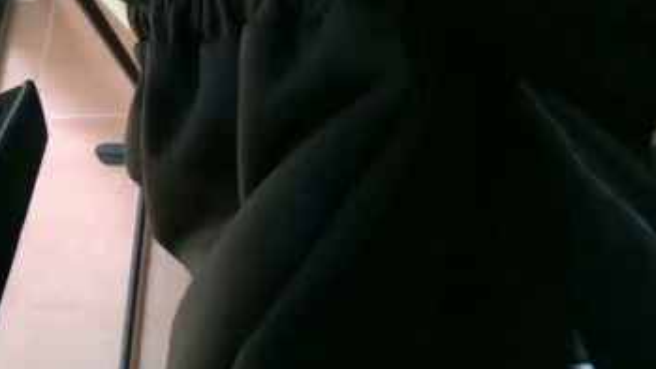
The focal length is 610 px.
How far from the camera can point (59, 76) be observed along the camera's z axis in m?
1.373

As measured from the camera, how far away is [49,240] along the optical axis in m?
1.257

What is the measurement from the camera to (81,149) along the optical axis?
1.316 meters

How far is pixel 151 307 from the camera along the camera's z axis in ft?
3.976

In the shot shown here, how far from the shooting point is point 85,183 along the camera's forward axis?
1291 millimetres

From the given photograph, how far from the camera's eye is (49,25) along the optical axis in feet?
4.654

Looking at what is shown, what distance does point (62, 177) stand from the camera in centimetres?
129.7

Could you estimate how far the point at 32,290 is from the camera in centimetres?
122.6

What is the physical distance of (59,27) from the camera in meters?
1.414
